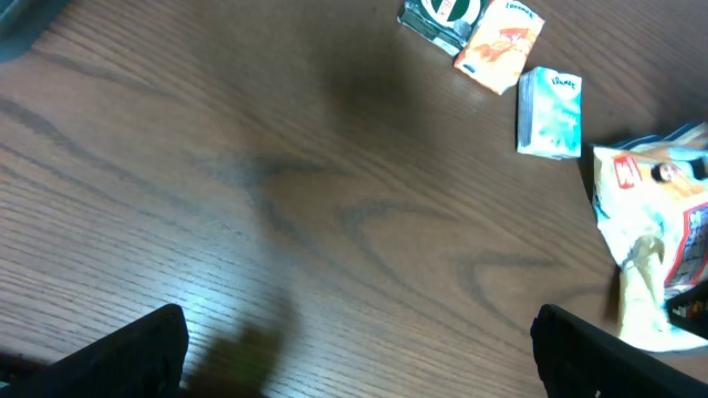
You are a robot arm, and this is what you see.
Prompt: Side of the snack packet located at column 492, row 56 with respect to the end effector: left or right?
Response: The answer is right.

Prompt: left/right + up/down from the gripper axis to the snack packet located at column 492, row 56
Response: Go 4.5 inches right and 1.9 inches up.

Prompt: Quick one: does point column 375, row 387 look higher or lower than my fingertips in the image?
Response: Point column 375, row 387 is lower in the image.

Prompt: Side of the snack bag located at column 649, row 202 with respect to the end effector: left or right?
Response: The answer is right.

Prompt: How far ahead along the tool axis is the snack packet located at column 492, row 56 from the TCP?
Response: Around 9.9 inches to go.

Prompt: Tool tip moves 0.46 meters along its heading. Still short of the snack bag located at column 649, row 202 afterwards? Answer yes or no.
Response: no

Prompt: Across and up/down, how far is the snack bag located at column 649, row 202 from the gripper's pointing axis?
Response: Go 10.9 inches right and 3.1 inches down.

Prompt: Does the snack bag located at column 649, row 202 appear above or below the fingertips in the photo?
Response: In the photo, the snack bag located at column 649, row 202 is above the fingertips.

